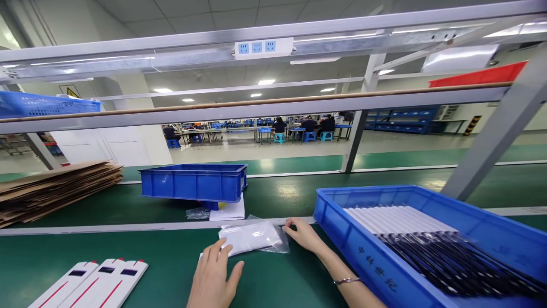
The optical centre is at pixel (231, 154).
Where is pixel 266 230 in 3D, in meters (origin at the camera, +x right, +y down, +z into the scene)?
(0.121, 0.351, 0.469)

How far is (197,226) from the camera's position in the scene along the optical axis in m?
0.534

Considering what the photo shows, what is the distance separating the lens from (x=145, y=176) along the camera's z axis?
2.056 feet

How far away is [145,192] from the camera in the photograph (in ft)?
2.091

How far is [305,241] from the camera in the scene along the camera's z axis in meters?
0.368

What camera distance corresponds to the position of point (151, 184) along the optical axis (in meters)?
0.622

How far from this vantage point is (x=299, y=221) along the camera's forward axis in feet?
1.430

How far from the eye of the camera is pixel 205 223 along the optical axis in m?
0.539

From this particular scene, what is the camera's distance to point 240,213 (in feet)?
1.897

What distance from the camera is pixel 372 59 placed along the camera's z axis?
0.645 metres
